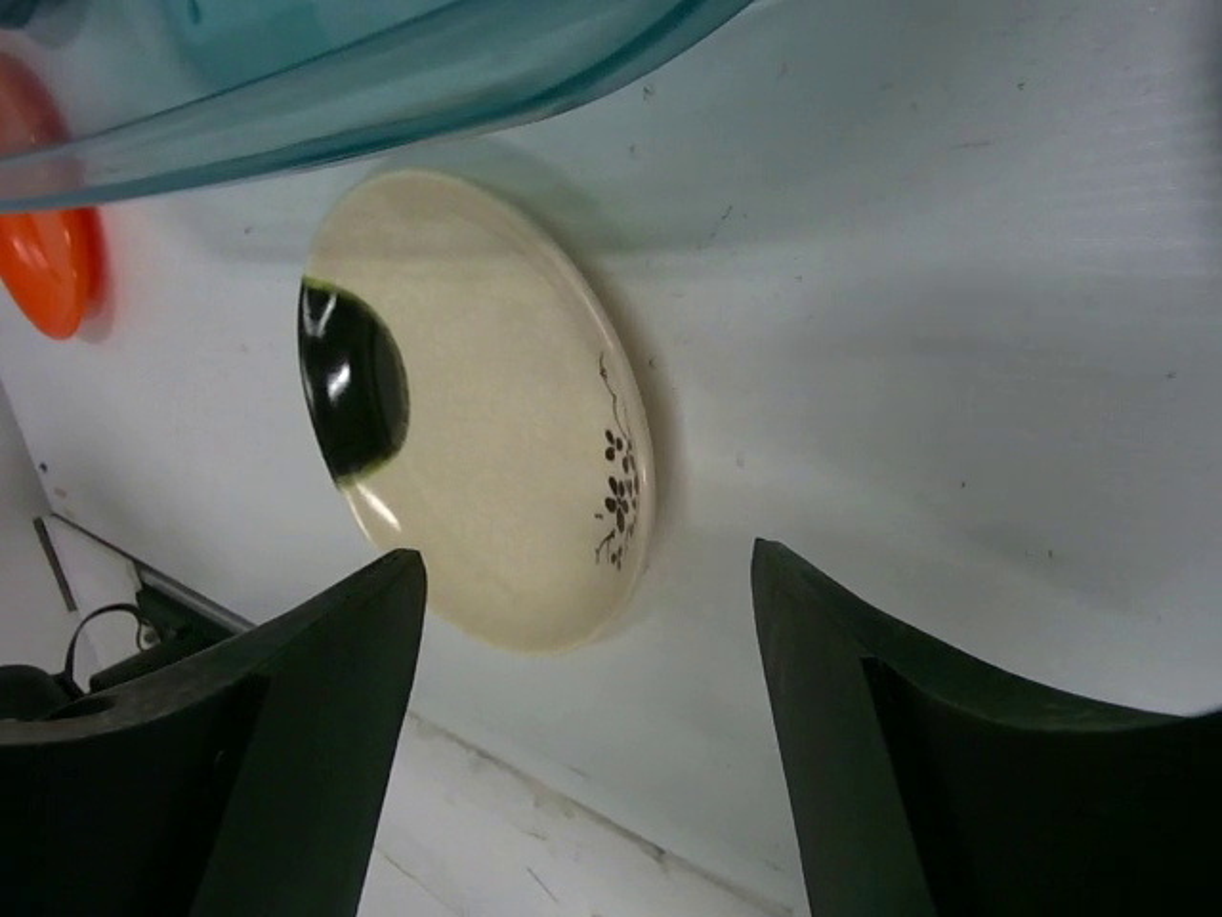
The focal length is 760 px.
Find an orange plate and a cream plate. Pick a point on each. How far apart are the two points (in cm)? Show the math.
Orange plate: at (48, 247), depth ≈ 40.1 cm
Cream plate: at (516, 482), depth ≈ 24.2 cm
Difference across the image ≈ 29.9 cm
Depth difference = 40.1 − 24.2 = 15.9 cm
Straight-line distance = √(difference across the image² + depth difference²) = √(29.9² + 15.9²) = 33.9 cm
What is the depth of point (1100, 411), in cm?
13.3
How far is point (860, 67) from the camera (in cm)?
13.8
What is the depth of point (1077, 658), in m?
0.150
